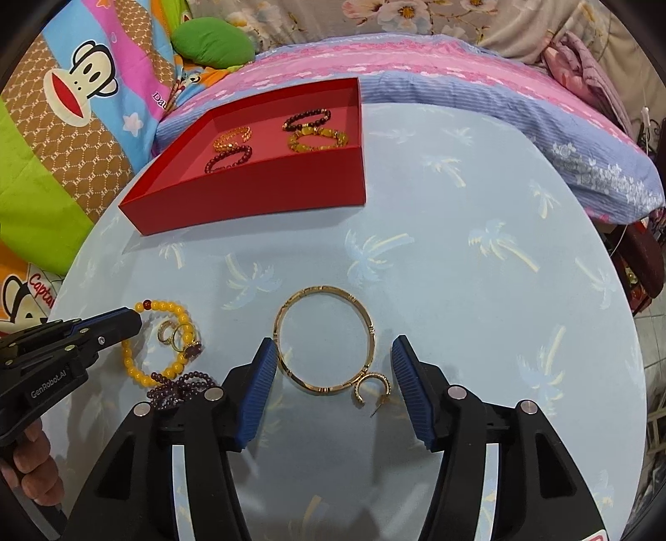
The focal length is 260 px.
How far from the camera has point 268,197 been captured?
182 millimetres

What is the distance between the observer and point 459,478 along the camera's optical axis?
0.04 meters

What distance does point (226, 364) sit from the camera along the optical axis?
0.14 meters

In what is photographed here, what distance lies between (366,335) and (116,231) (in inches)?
13.65

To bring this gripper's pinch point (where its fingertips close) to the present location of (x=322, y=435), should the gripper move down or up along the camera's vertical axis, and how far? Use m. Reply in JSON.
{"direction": "down", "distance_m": 0.038}

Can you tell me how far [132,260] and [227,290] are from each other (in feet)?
0.48

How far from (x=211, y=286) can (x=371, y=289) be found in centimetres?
11.0

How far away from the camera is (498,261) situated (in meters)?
0.14

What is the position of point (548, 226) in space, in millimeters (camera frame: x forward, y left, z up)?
(152, -173, 43)

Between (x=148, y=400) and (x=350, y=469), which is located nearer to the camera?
(x=350, y=469)

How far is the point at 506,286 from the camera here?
133mm

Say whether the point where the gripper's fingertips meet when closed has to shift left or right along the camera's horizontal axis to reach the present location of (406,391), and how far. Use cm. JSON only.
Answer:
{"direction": "right", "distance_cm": 2.8}

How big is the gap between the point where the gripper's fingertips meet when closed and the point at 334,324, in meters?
0.02

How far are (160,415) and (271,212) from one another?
0.17 metres

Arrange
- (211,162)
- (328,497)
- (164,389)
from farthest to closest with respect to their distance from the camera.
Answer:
(211,162) > (164,389) > (328,497)

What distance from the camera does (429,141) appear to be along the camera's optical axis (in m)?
0.23

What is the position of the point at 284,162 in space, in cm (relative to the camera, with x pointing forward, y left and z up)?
(15.5, 3.3, 7.7)

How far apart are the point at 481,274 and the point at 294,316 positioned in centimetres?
11.5

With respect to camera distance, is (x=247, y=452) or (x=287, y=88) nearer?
(x=247, y=452)

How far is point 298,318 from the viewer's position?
145 millimetres

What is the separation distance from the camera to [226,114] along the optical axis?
321 millimetres

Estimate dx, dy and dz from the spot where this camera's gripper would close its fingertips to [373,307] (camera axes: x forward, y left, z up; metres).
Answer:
(0.012, -0.021, 0.021)

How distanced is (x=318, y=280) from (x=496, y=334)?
10.9cm

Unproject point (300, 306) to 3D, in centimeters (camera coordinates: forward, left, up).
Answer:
(14.9, 1.9, -1.5)

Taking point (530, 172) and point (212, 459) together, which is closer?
point (212, 459)

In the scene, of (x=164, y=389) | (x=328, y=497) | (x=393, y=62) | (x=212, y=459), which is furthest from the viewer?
(x=393, y=62)

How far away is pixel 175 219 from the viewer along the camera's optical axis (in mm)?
202
